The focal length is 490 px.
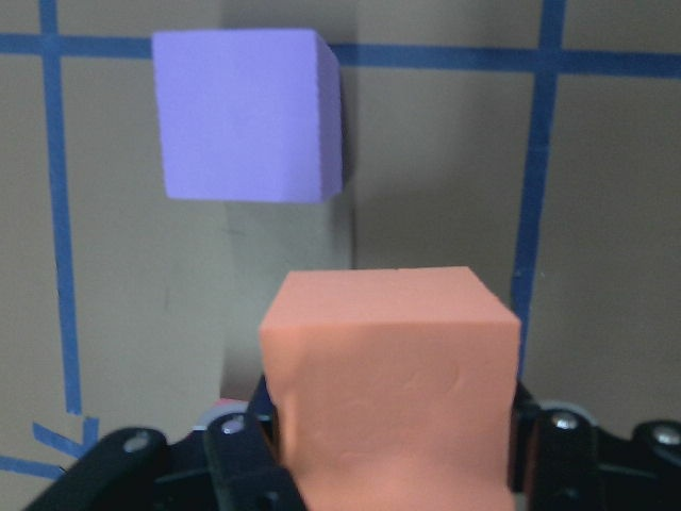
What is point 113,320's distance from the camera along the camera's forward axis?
26.5 cm

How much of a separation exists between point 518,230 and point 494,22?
92mm

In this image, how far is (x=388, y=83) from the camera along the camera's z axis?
22.5cm

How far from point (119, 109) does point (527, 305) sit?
221 millimetres

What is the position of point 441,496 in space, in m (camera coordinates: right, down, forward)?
(0.024, 0.060, 0.123)

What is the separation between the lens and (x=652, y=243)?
0.219 meters

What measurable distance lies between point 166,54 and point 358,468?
154 millimetres

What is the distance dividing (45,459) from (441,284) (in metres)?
0.266

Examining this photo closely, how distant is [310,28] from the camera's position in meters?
0.229

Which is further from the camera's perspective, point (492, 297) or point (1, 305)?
point (1, 305)

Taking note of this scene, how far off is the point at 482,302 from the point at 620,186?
13.0 cm

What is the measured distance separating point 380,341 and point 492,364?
1.07 inches

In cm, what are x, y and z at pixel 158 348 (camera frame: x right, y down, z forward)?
(-9.9, 4.9, 26.3)

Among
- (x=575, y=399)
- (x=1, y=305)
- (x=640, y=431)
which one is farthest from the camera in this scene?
(x=1, y=305)

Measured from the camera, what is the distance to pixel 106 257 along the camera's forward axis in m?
0.260

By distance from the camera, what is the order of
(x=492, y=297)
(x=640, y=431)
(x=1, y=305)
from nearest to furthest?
(x=640, y=431) < (x=492, y=297) < (x=1, y=305)

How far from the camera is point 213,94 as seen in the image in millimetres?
179

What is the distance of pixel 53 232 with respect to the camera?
0.863ft

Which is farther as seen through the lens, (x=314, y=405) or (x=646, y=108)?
(x=646, y=108)

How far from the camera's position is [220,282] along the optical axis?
252 millimetres

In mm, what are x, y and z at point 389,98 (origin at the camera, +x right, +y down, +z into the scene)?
(21, -73, 226)

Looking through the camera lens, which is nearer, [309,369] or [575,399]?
[309,369]

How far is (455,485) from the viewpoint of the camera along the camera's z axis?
0.403 feet
